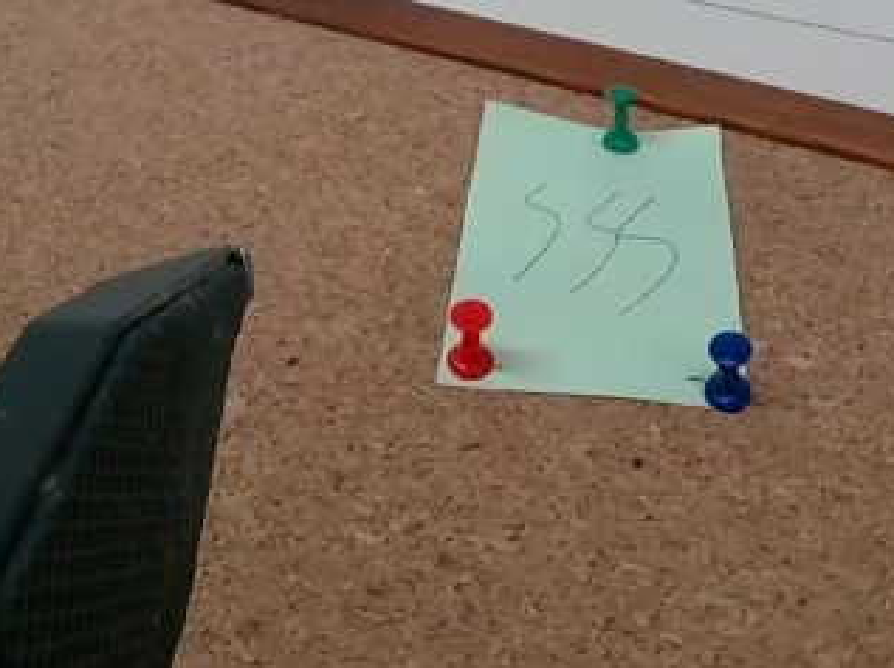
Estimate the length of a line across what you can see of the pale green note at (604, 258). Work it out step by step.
Physical size ≈ 5.0 cm
Endpoints: (461, 242), (733, 274)
Size in the image = √((733 - 461)² + (274 - 242)²) = 274 px
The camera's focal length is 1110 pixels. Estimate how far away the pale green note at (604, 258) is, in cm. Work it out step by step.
Depth = focal length × physical size / size in the image = 1110 × 5.0 / 274 = 20.3 cm
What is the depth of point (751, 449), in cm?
17.0
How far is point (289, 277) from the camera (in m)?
0.197
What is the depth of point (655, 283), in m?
0.200
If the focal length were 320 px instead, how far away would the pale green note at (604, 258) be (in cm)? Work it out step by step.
Depth = focal length × physical size / size in the image = 320 × 5.0 / 274 = 5.8 cm
